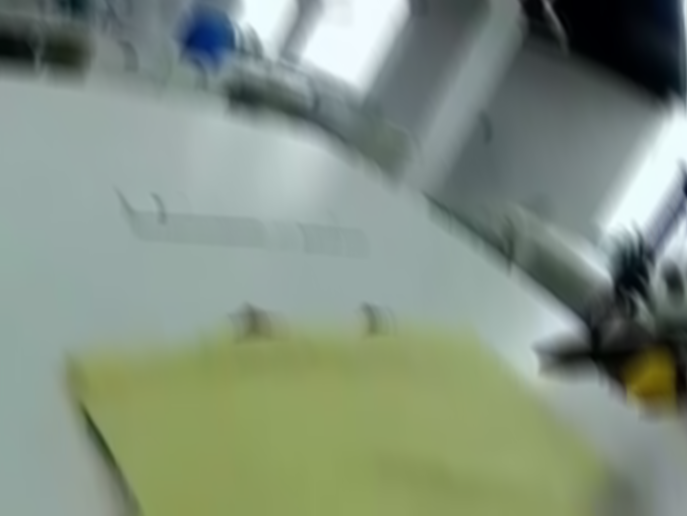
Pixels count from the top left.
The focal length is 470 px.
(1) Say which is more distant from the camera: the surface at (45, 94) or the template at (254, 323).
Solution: The surface at (45, 94).
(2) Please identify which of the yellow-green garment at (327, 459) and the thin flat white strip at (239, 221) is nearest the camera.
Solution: The yellow-green garment.
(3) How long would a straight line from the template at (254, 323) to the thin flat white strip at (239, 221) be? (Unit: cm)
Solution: Approx. 17.1 cm.
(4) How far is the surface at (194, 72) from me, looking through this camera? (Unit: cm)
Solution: Approx. 223.5 cm.
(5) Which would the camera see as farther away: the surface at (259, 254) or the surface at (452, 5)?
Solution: The surface at (452, 5).
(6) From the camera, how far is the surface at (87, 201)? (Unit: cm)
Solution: Approx. 34.2 cm.
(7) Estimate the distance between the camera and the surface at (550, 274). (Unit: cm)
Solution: Approx. 251.7 cm.
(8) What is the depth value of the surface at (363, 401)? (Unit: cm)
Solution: Approx. 27.5 cm.
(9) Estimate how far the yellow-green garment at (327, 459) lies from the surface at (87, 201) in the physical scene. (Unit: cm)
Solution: Approx. 28.0 cm.
